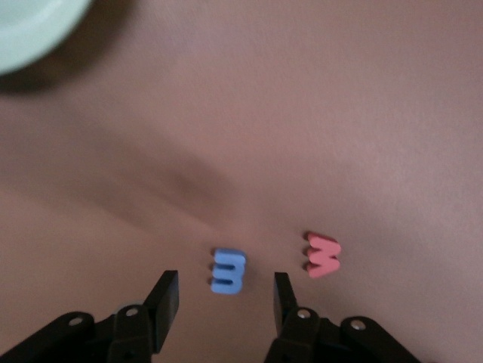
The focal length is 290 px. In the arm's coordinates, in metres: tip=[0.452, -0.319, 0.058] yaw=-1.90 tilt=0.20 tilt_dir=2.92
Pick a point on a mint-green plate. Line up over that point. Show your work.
Mint-green plate: pixel (34, 26)
Spot straight below the gripper: (228, 240)
Error right in the image: about -0.112 m
Error up in the image: about 0.150 m
Image right, in the arm's axes = (cos(yaw), sin(yaw)) = (cos(-1.90), sin(-1.90)) = (-0.323, -0.946)
Image up, in the arm's axes = (-sin(yaw), cos(yaw)) = (0.946, -0.323)
Move = error right * image right + error up * image up = -0.112 * (-0.323, -0.946) + 0.150 * (0.946, -0.323) = (0.178, 0.058) m
Target = tip + move = (0.452, -0.319) + (0.178, 0.058) = (0.630, -0.261) m
Distance to move = sqrt(0.178^2 + 0.058^2) = 0.187 m
Lined up before the move (within 0.02 m)? 0.187 >= 0.02, so no
